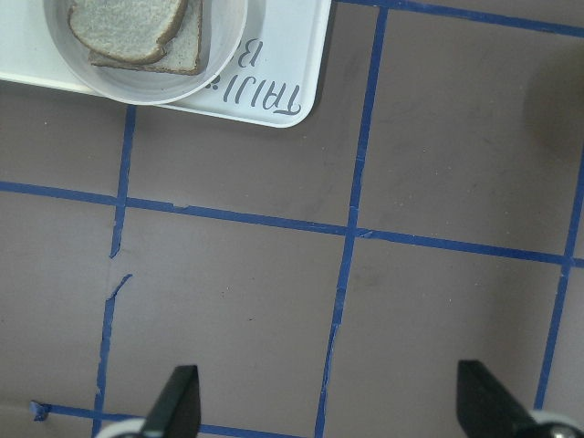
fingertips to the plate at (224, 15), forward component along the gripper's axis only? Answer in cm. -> Approximately 29.0 centimeters
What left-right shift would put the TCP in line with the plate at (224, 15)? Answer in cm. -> Left 8.3 centimeters
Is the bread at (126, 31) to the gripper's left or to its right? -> Left
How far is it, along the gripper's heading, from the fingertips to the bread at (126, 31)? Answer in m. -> Approximately 0.257 meters
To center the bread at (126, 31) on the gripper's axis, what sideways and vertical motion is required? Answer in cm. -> Left 16.9 centimeters / up 20.5 centimeters
